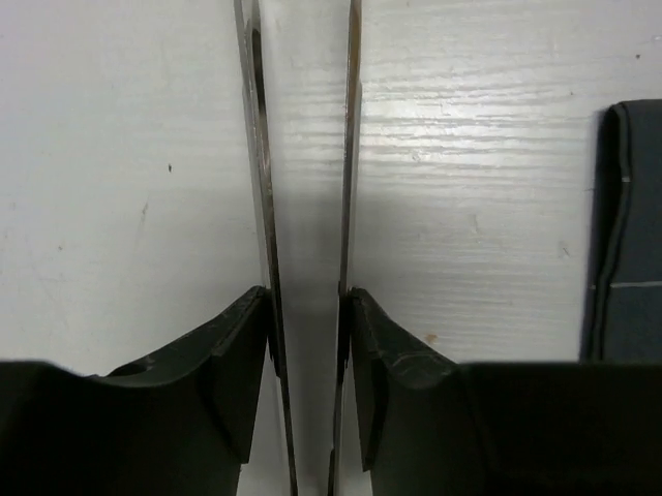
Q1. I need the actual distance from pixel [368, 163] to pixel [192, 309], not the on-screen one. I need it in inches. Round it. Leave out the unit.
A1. 3

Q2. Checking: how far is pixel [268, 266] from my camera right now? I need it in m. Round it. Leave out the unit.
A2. 0.15

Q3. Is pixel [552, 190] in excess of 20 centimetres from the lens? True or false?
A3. False

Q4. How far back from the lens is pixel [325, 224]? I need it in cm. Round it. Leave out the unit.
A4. 15

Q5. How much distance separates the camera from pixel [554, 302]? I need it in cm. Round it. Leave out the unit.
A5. 14

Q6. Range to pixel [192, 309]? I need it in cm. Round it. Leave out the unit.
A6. 16

